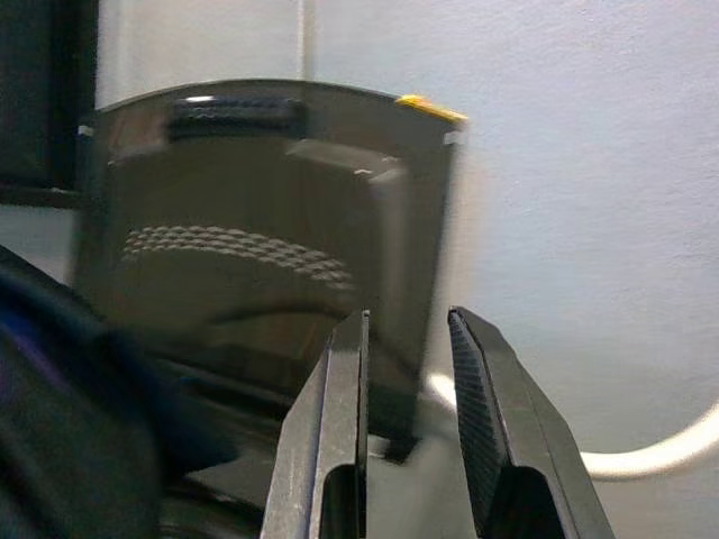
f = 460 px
> Estimate the real-world distance between the surface at <681, 302> and the surface at <103, 289>.
About 58.0 cm.
> i need the depth for the surface at <681, 302>
About 41.2 cm.
> How far apart are the surface at <8, 102> and the surface at <635, 257> in real space, point to point?
About 74.8 cm.
> Tell me which of the surface at <103, 289> and the surface at <422, 183> sits nearer to the lens.
The surface at <422, 183>.
> Which has the lower depth value, the surface at <635, 257> or the surface at <299, 65>?
The surface at <635, 257>.
